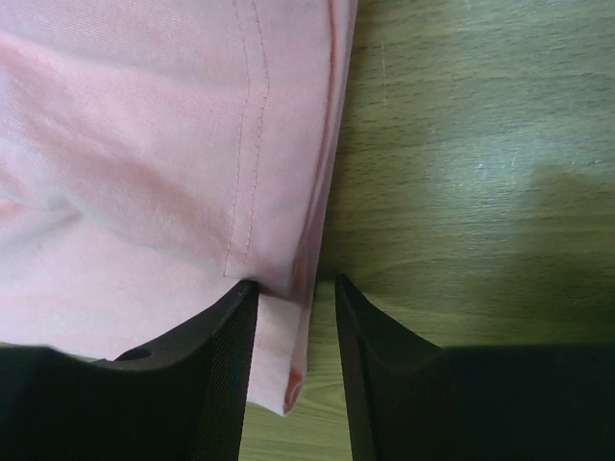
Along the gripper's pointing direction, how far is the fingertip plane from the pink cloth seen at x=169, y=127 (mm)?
28 millimeters
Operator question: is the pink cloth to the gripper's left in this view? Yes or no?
Yes
